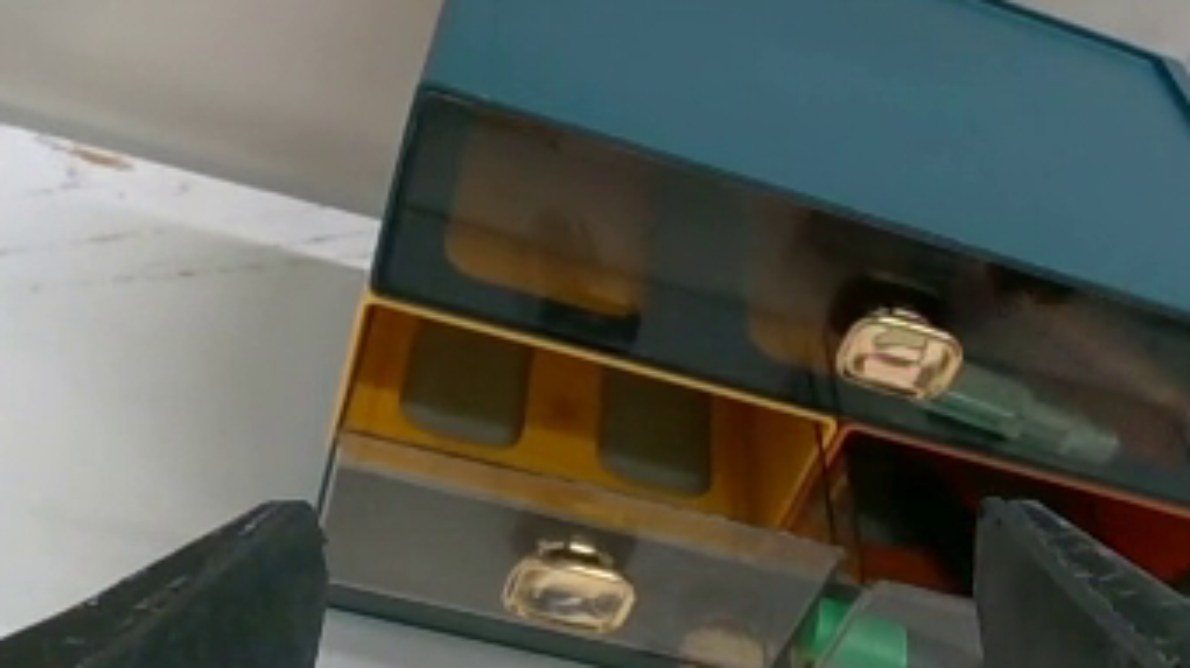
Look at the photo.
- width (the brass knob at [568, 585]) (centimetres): 3.7
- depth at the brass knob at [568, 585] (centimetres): 41.2
